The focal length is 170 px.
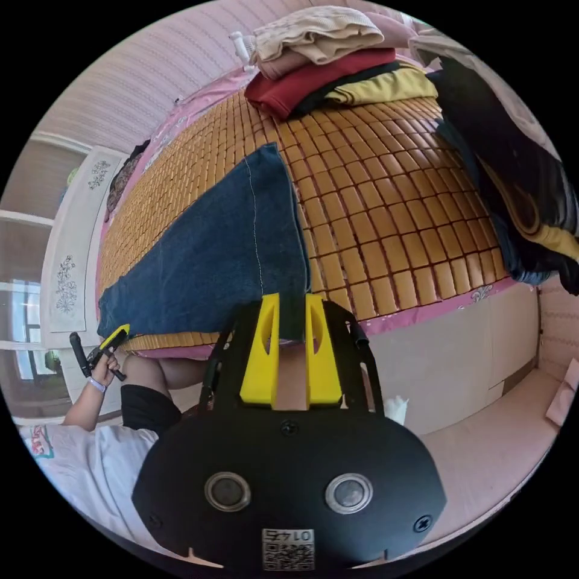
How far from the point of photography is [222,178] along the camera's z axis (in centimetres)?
25.8

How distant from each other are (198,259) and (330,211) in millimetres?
204

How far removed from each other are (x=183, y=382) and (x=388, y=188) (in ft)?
2.631

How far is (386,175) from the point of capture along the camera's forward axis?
159 mm

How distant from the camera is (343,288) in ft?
0.578

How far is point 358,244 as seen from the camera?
172mm

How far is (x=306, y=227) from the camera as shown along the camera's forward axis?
196mm

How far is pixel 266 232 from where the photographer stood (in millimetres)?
195

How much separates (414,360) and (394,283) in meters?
0.659

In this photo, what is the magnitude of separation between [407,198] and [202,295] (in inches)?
11.94

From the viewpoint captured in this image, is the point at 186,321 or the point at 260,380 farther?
the point at 186,321

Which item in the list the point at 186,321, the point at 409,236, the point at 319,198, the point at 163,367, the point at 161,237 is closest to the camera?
the point at 409,236

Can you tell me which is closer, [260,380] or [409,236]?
[260,380]

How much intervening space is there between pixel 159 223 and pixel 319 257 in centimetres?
43.6

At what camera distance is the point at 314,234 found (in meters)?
0.192

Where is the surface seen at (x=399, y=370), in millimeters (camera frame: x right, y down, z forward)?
(468, 323, 594)

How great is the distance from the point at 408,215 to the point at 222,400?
0.227 metres

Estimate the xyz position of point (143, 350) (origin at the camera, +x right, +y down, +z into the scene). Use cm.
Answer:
(-41.3, 15.5, 35.1)

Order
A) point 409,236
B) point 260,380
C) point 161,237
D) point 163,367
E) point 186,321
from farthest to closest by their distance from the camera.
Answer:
point 163,367
point 161,237
point 186,321
point 409,236
point 260,380

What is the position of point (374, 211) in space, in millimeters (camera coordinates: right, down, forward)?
(96, -94, 166)

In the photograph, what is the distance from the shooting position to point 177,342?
27.9 centimetres

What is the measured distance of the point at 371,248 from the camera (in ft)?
0.547

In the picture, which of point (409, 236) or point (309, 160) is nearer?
point (409, 236)
